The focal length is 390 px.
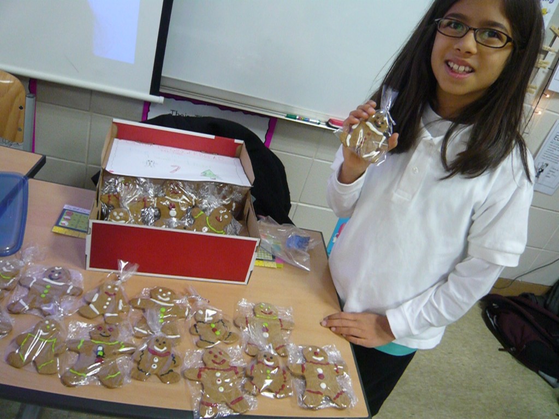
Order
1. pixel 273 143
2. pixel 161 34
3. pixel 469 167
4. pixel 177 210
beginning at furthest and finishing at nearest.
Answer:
pixel 273 143 > pixel 161 34 > pixel 177 210 > pixel 469 167

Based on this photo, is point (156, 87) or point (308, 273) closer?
point (308, 273)

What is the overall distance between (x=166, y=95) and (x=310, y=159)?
70cm

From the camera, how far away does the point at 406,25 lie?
161 centimetres

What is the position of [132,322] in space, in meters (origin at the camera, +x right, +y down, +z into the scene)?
(-0.30, 0.23, 0.80)

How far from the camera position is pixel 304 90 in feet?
5.48

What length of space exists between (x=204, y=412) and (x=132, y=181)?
0.58 m

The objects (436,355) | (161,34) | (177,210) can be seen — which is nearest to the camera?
(177,210)

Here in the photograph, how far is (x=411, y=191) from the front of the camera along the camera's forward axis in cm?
92

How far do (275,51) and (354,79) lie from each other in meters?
0.36

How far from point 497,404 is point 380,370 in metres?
1.25

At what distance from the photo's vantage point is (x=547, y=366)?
7.01 feet

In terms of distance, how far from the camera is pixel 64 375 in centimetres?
67

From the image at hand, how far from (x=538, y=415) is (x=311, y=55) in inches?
79.9

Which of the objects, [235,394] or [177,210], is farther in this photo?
[177,210]

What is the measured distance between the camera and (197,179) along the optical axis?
1.00 metres

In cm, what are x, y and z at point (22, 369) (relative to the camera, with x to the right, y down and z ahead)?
(-43, 27, 66)

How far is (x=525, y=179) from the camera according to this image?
835 mm

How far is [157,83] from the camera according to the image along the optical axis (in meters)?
1.55

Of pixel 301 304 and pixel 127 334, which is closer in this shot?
pixel 127 334

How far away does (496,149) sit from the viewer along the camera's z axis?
2.74 ft

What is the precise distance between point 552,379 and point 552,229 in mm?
872

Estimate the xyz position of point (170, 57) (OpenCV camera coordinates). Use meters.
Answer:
(-0.43, -0.60, 1.54)
